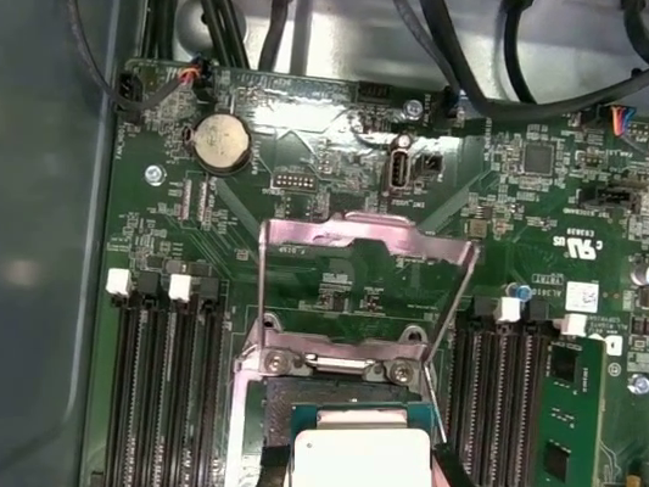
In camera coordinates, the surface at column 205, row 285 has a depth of 16.3 cm.
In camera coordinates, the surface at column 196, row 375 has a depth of 17.5 cm.
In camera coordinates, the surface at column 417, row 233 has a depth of 18.6 cm.
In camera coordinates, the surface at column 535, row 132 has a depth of 19.2 cm.
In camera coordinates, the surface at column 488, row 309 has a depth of 16.8 cm.
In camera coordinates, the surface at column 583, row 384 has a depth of 15.8 cm.
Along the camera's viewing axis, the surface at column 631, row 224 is 19.1 cm out.
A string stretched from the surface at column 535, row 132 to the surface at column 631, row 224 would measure 5.4 cm.
